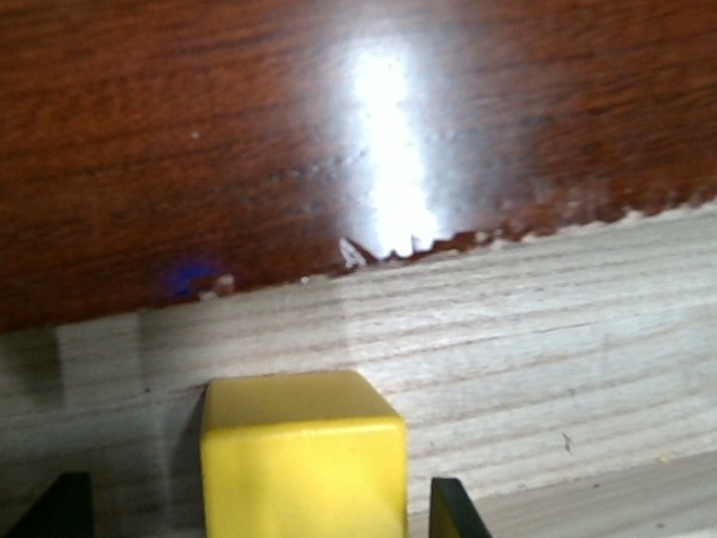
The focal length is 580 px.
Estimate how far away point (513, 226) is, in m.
0.094
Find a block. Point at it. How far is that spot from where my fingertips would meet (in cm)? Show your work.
Where the fingertips would meet: at (266, 491), depth ~ 16.4 cm
Block: at (305, 449), depth ~ 13.7 cm
Forward = object depth - fingertip depth = 13.7 - 16.4 = -2.7 cm
Right of the fingertips ~ 1.1 cm
Down from the fingertips ~ -2.0 cm
Distance = sqrt(forward**2 + right**2 + down**2) = sqrt((-2.7)**2 + 1.1**2 + (-2.0)**2) = 3.5 cm
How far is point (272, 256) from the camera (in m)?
0.090
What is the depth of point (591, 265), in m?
0.194
